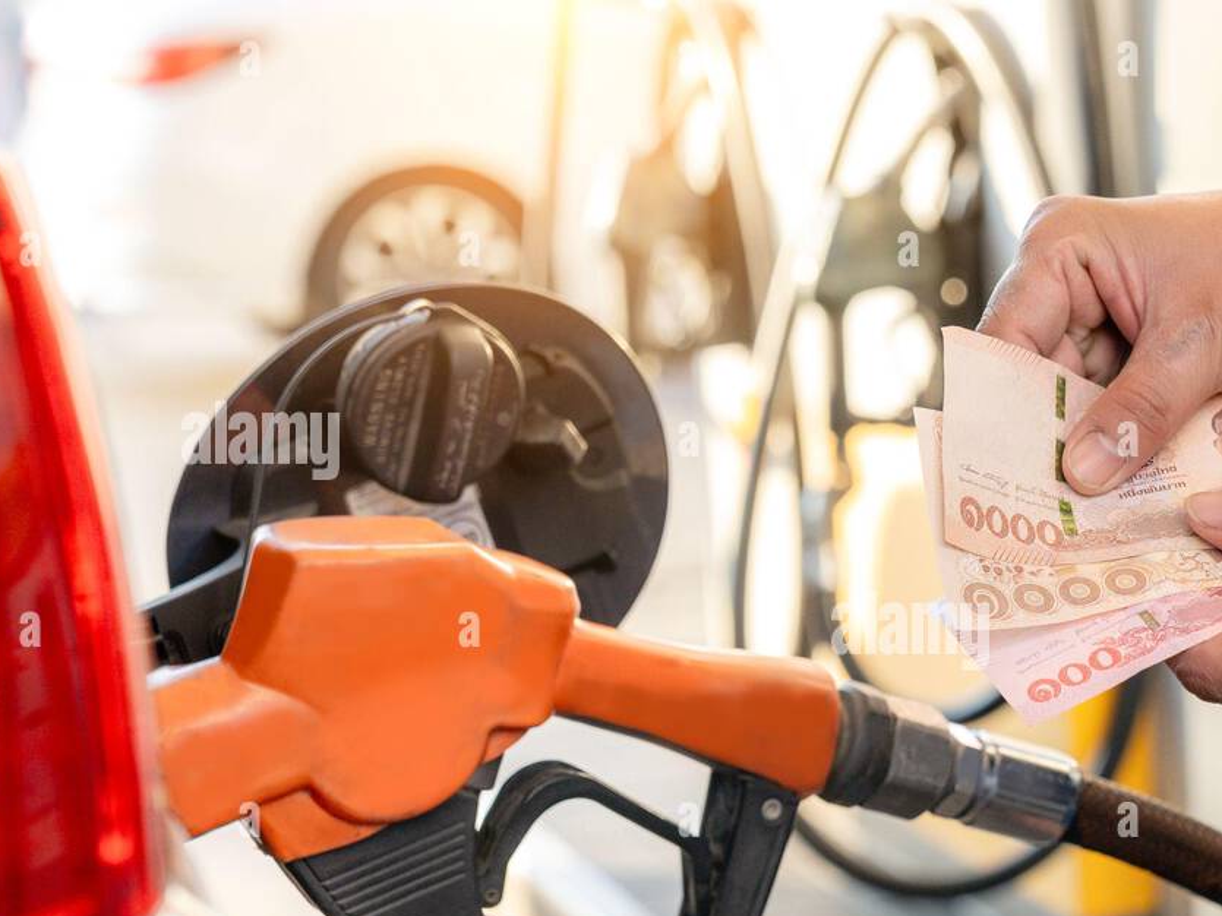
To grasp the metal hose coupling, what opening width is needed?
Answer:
0.030 meters.
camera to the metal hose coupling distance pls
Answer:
0.982 meters.
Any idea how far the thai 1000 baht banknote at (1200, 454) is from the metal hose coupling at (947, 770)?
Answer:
0.187 meters.
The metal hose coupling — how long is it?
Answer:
0.078 meters.
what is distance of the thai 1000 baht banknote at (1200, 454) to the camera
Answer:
1.101 meters.
